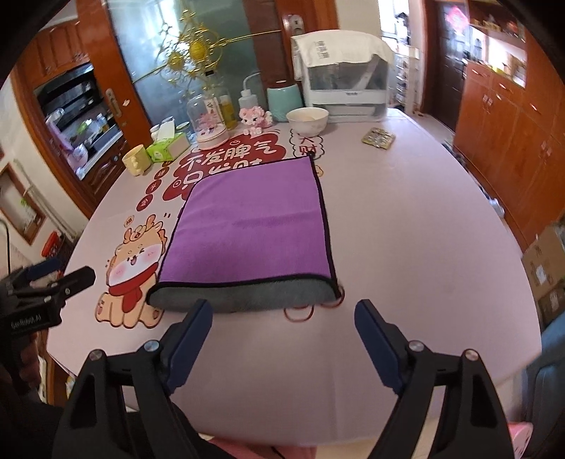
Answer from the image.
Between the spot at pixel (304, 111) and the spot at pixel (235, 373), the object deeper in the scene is the spot at pixel (304, 111).
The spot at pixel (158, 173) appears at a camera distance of 58.6 centimetres.
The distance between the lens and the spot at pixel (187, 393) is 21.9 centimetres.
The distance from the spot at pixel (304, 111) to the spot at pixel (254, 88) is 24.8 centimetres.
